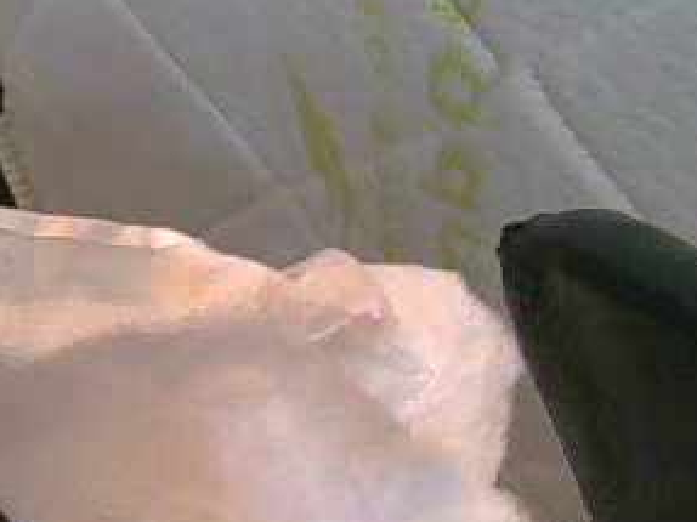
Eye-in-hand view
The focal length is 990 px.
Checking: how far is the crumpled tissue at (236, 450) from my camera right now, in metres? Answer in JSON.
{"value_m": 0.100}
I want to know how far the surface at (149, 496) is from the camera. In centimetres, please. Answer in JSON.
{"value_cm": 9.8}
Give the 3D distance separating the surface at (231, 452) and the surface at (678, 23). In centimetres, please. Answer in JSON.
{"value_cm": 12.2}
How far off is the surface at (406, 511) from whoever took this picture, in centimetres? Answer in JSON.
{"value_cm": 10.2}
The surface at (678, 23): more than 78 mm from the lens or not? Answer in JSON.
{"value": true}
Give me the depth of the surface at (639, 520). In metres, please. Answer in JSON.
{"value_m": 0.087}
